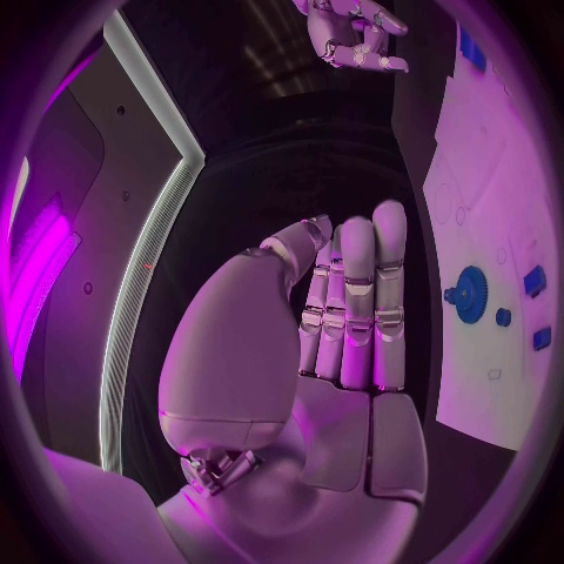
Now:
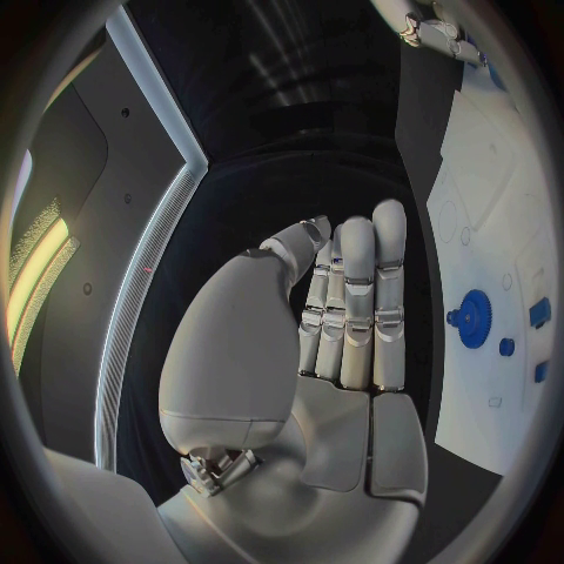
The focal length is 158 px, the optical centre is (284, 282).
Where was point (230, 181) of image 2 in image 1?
[228, 174]
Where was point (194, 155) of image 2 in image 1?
[191, 149]
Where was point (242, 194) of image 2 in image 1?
[240, 186]
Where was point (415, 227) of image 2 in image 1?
[412, 213]
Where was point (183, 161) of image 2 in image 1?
[180, 156]
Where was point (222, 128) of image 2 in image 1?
[218, 121]
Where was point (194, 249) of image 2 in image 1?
[193, 243]
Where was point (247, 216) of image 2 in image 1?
[245, 207]
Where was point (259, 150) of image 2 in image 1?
[255, 142]
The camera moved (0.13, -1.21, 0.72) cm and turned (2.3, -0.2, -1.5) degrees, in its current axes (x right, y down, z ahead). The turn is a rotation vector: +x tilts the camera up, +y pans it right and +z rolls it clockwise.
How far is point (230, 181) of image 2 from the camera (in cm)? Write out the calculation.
In image 1: (228, 174)
Lens distortion: too large to triangulate
Depth ≈ 105.0 cm
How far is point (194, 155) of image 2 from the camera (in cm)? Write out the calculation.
In image 1: (191, 149)
Lens distortion: too large to triangulate
Depth ≈ 130.9 cm
